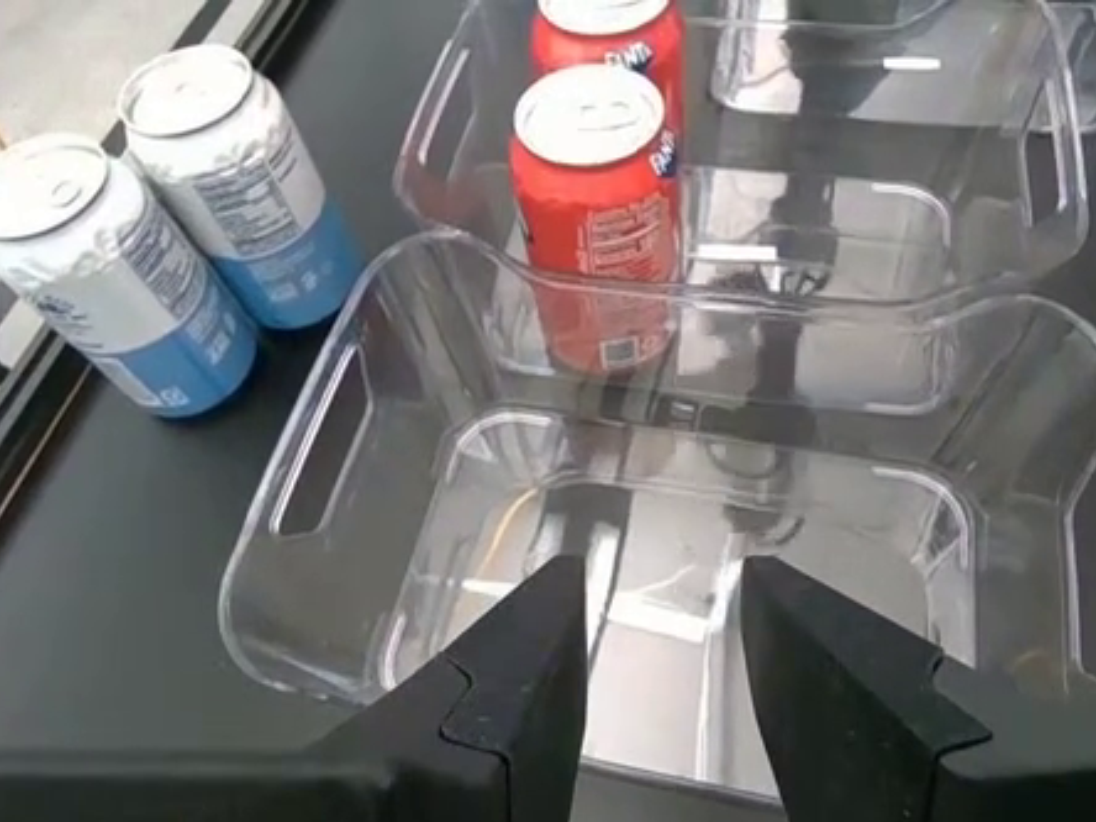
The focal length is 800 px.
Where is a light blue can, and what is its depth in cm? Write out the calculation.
Position in the image: (215, 144)
Edges: (185, 227), (302, 145)
Size in the image = √((302 − 185)² + (227 − 145)²) = 143 px
Physical size ≈ 6.0 cm
Depth = focal length × physical size ÷ size in the image = 800 × 6.0 ÷ 143 = 33.6 cm
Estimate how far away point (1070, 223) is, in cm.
27.3
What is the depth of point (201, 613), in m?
0.344
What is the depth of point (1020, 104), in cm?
34.4
